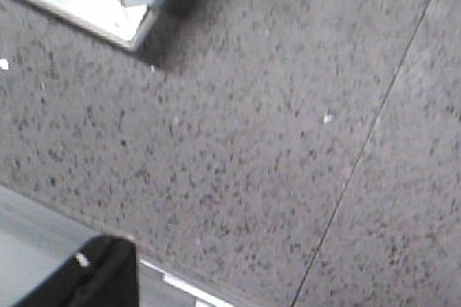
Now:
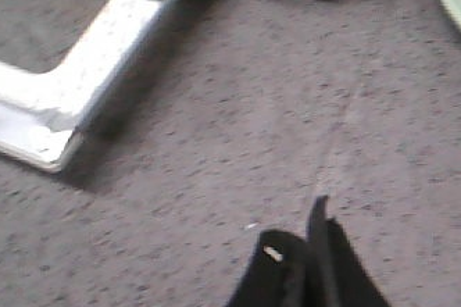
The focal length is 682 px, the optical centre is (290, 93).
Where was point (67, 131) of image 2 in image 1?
[140, 6]
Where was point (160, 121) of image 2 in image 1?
[232, 1]
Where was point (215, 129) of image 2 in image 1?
[291, 14]
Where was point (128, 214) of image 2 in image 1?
[200, 98]
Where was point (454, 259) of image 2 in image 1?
out of view
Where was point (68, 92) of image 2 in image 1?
out of view
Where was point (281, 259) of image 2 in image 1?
on the gripper
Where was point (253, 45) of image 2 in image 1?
out of view
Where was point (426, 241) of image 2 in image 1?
out of view
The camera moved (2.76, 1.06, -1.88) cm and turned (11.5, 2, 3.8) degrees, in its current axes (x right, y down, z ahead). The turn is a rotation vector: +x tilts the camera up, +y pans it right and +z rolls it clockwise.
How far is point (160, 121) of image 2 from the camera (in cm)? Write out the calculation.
In image 1: (232, 1)
Lens distortion: small
Corrected for the turn = (232, 1) rotated by (-11.5, -2, -3.8) degrees = (207, 143)
Disparity in x = 207 - 160 = 47 px
Pixels from centre = 207 - 290 = -83 px
Depth = (focal length · move right - pixels from centre · move ahead) / disparity = (682 · 2.76 - (-83) · (-1.88)) / 47 = (1882.32 - 156.04) / 47 = 1726.28 / 47 = 36.7 cm
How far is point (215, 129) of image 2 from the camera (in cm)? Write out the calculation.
In image 1: (291, 14)
Lens distortion: small
Corrected for the turn = (291, 14) rotated by (-11.5, -2, -3.8) degrees = (266, 152)
Disparity in x = 266 - 215 = 51 px
Pixels from centre = 266 - 290 = -24 px
Depth = (focal length · move right - pixels from centre · move ahead) / disparity = (682 · 2.76 - (-24) · (-1.88)) / 51 = (1882.32 - 45.12) / 51 = 1837.2 / 51 = 36.0 cm
